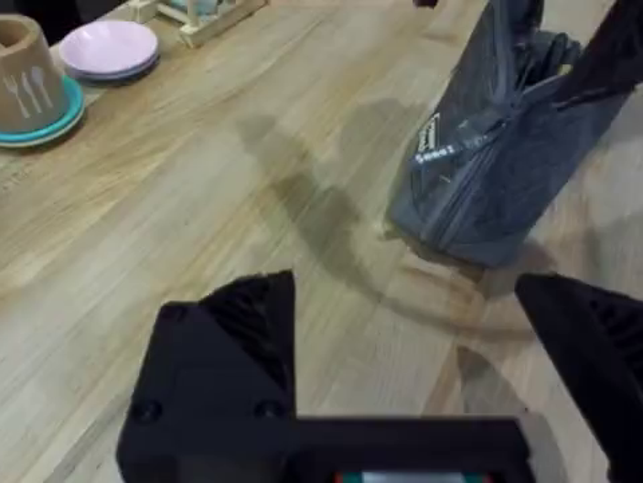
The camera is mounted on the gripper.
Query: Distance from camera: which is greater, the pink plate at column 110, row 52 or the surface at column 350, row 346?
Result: The pink plate at column 110, row 52
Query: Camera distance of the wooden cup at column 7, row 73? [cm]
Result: 30.0 centimetres
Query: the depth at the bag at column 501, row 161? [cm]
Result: 27.3 centimetres
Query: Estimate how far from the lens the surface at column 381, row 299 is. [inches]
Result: 11.3 inches
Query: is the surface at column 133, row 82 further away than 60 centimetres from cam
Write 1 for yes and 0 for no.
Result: 0
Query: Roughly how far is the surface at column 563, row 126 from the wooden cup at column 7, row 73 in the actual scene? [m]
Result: 0.338 metres
